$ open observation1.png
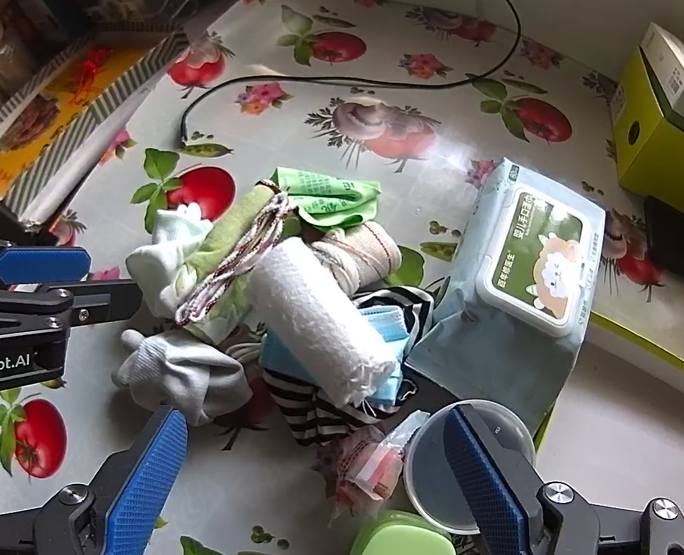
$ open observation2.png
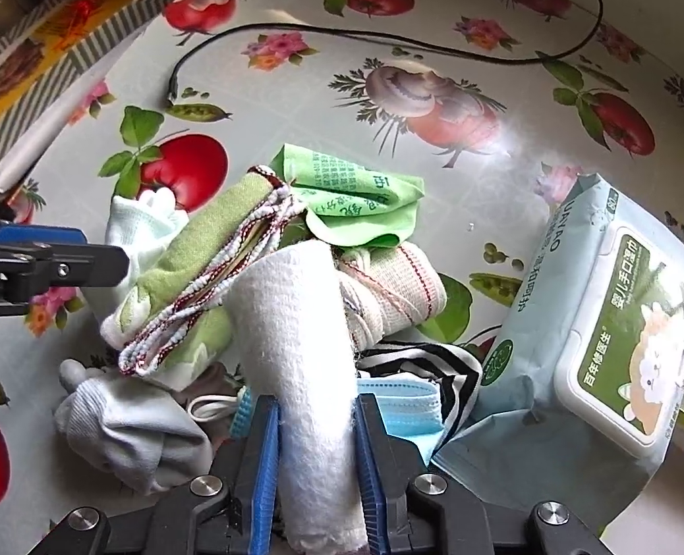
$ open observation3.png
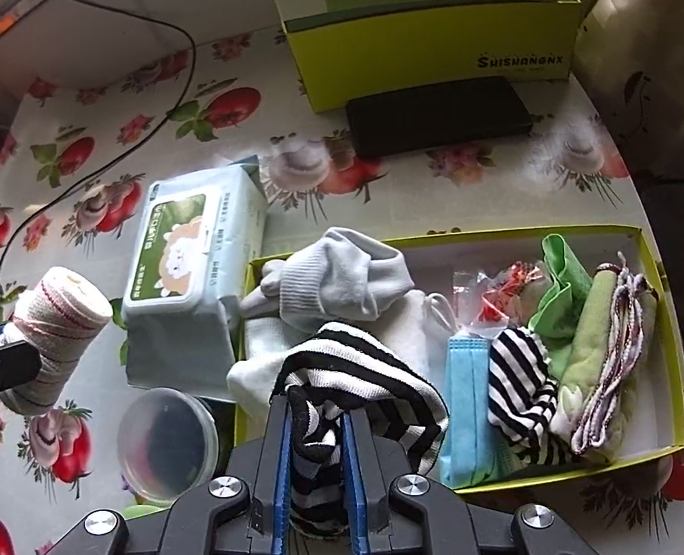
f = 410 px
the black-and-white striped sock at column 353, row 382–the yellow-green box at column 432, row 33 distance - 12 inches.
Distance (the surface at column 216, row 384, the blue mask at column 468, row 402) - 6 inches.
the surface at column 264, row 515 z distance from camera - 3 inches.
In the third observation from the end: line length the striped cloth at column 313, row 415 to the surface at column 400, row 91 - 13 inches.
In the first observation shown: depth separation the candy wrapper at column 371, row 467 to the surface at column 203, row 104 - 8 inches.
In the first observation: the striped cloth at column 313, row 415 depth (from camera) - 9 inches.
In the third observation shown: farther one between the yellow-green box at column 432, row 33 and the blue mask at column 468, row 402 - The yellow-green box.
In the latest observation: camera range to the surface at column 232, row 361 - 10 inches.
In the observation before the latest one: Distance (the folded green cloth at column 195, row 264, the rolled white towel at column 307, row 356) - 3 inches.
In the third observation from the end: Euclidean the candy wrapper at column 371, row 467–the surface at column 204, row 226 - 8 inches.
